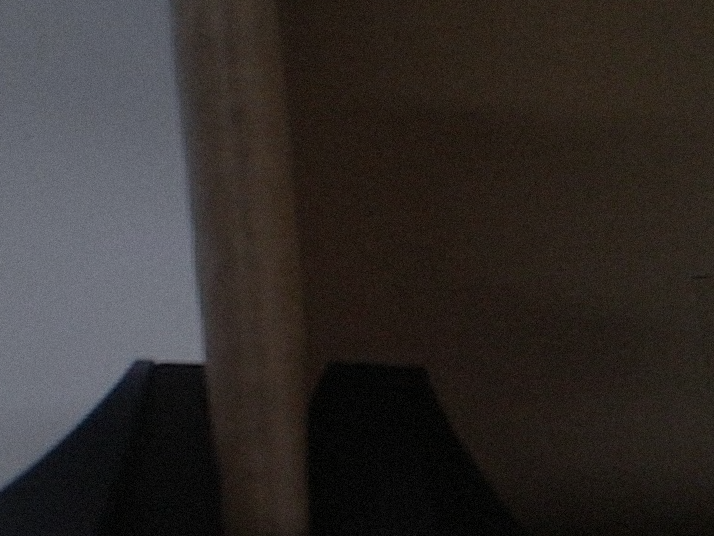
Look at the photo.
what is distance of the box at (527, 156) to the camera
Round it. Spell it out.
Twelve inches.
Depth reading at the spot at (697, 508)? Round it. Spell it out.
Twelve inches.
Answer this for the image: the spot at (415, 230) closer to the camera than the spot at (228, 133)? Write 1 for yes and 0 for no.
0
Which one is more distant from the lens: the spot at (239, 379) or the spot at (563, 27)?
The spot at (563, 27).
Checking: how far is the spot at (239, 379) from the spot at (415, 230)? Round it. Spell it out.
Nine inches.
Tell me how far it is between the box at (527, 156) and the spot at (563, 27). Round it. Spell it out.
Two inches.
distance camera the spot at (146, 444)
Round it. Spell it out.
Four inches.
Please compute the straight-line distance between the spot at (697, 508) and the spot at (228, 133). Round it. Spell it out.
Eleven inches.
